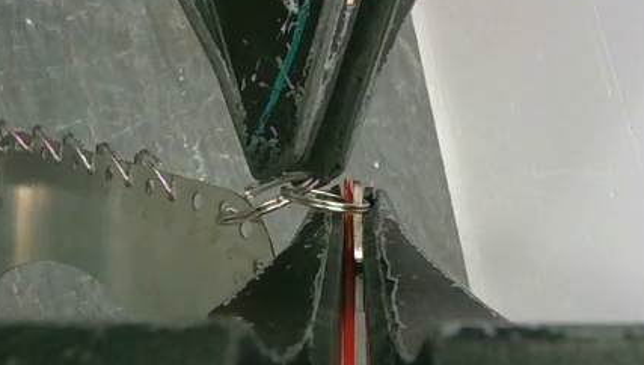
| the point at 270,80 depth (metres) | 0.146 |
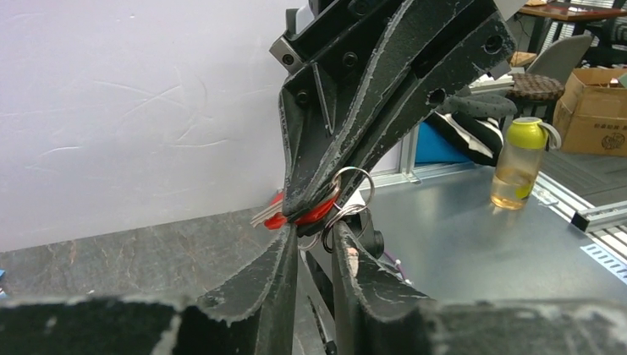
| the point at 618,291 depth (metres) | 0.530 |
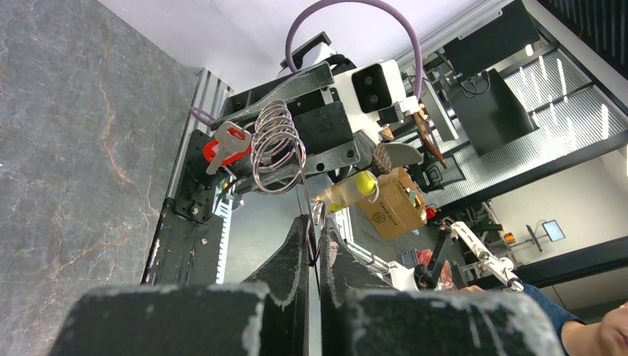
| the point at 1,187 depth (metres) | 0.360 |
